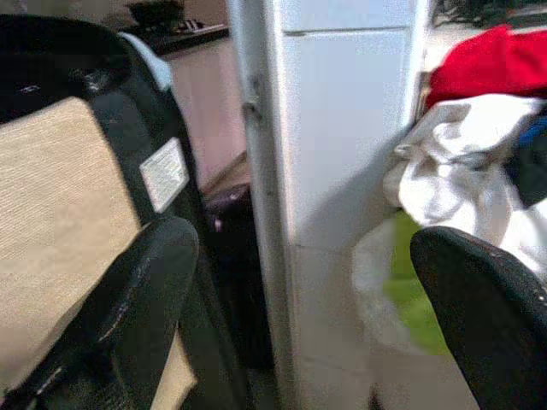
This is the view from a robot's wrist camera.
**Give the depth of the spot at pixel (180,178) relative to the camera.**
Maybe 33.8 cm.

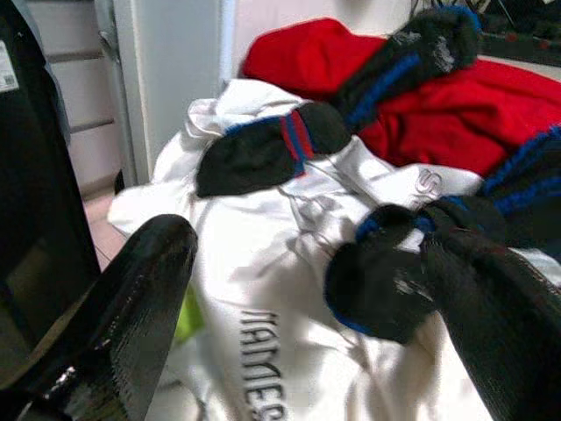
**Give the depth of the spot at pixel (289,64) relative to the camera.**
Maybe 28.7 cm.

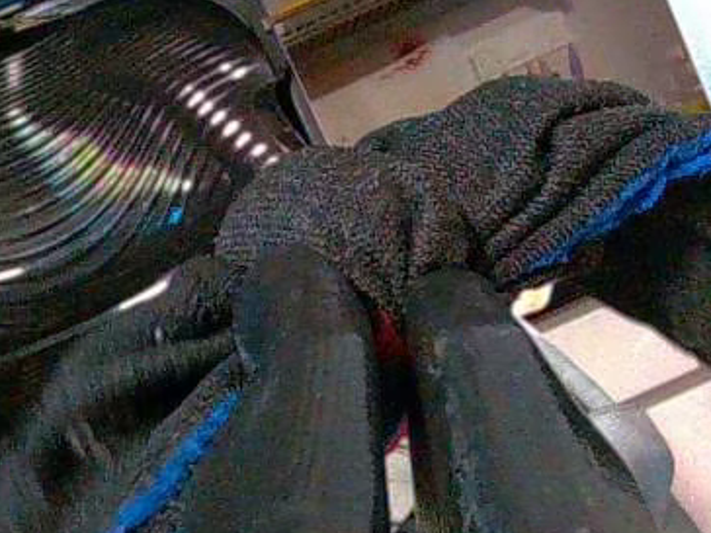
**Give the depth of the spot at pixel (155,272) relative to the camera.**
Maybe 65.6 cm.

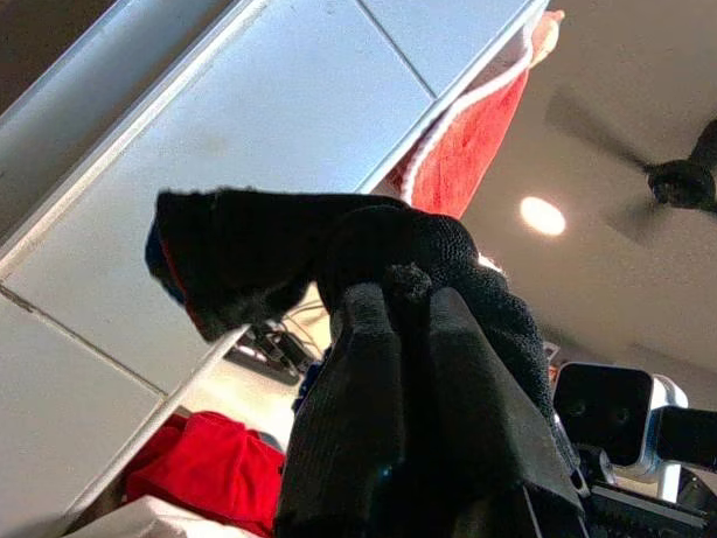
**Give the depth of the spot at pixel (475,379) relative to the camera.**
Maybe 6.4 cm.

